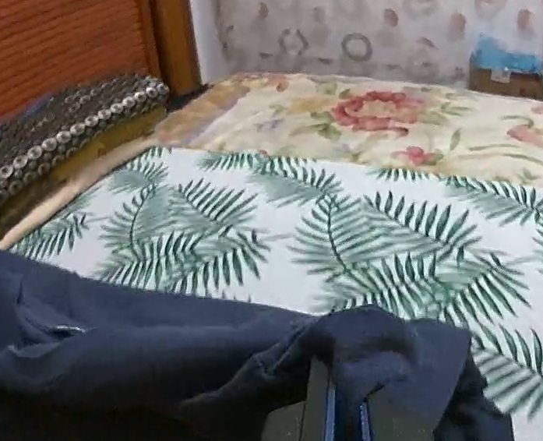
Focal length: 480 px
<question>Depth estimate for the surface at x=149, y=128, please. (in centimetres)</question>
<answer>Roughly 62.3 cm.</answer>
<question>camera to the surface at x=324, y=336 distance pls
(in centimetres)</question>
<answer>I'd estimate 10.1 cm.</answer>
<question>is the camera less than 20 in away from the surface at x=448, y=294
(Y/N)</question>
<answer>Y</answer>
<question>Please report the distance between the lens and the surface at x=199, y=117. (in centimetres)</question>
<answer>Looks like 138.3 cm.</answer>
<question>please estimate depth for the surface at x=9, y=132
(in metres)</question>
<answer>Around 0.552 m.</answer>
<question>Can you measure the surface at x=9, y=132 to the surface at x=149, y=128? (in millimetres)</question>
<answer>About 192 mm.</answer>
